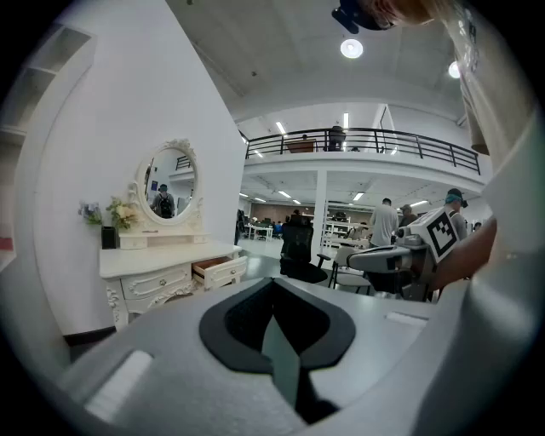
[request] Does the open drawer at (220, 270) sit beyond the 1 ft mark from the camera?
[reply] Yes
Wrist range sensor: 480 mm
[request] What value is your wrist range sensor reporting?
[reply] 480 mm
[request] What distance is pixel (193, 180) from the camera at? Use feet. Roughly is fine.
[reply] 4 ft
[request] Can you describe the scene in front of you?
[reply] I'm in a large, bright, white-walled indoor space with an upper level behind a dark railing. To the left is an ornate white dressing table with an oval mirror and flowers, and to the right several people are standing near chairs and equipment. Dark gripper jaws are visible in the foreground.
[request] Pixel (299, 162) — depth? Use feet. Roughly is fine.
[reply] 11 ft
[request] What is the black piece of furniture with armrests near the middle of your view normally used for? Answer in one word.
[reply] Sitting
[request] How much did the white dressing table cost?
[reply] I can't tell from the photo.
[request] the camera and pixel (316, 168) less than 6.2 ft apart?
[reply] No
